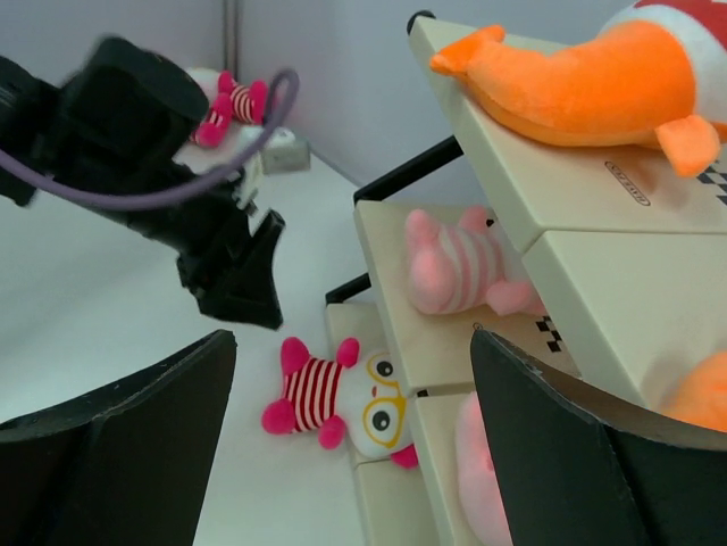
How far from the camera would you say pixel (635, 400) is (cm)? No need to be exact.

16 centimetres.

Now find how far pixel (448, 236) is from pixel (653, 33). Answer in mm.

It comes to 209 millimetres.

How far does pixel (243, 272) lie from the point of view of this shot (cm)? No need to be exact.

I'd estimate 35 centimetres.

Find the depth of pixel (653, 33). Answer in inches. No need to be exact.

9 inches, roughly.

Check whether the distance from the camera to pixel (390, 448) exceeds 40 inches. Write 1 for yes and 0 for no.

0

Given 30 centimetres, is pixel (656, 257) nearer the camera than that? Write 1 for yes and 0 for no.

1

